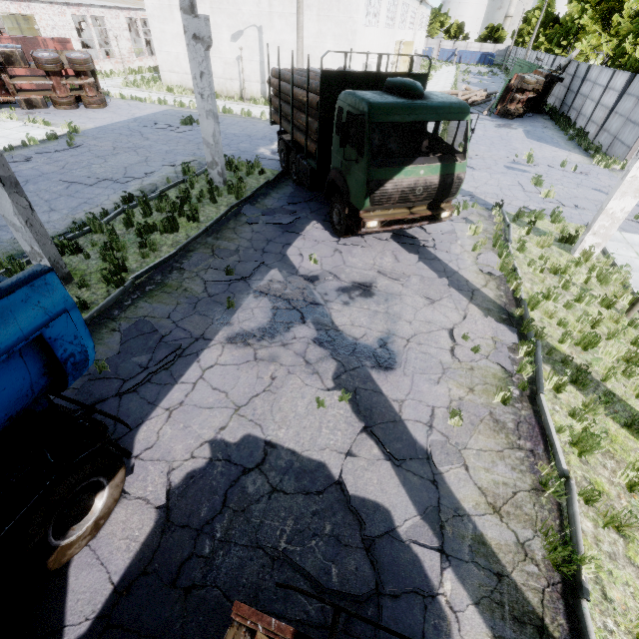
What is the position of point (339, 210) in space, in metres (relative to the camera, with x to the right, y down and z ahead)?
(0.61, -3.24, 9.46)

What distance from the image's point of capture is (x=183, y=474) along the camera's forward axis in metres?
4.59

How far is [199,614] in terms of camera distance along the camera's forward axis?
353 centimetres

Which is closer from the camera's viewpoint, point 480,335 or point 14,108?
point 480,335

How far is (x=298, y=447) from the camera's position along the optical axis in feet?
16.3

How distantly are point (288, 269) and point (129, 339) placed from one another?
408cm

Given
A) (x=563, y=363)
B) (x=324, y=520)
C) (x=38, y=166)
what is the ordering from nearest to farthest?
(x=324, y=520) → (x=563, y=363) → (x=38, y=166)

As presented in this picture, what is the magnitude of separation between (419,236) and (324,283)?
158 inches

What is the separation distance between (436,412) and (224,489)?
364 centimetres

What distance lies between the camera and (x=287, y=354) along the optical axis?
250 inches

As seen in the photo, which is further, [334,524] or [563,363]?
[563,363]

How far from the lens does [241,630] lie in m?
2.59

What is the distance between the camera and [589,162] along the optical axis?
18.0 metres

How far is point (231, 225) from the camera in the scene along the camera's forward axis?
33.4ft

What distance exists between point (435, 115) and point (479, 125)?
21.0 m

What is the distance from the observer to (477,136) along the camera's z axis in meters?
21.1

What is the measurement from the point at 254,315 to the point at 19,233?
514 cm

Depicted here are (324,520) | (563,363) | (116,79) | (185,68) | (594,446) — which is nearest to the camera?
(324,520)

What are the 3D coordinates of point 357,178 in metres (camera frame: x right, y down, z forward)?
(0.95, -3.48, 7.86)

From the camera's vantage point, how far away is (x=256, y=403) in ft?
18.1

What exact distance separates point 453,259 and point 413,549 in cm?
764

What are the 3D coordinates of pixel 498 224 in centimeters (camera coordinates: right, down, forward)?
(606, -322, 1080)

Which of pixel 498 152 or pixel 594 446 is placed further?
pixel 498 152
